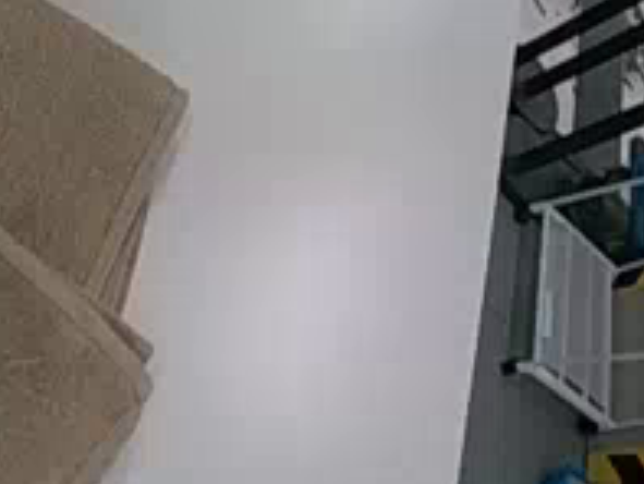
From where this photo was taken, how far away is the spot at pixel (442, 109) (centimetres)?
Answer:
Approximately 57.9 cm.
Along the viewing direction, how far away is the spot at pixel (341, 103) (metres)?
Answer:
0.494 m, roughly.
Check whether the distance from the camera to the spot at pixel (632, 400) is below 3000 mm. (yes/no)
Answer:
yes
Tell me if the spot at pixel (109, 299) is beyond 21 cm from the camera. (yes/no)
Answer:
yes
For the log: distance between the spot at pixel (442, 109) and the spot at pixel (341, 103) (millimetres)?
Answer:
117 mm
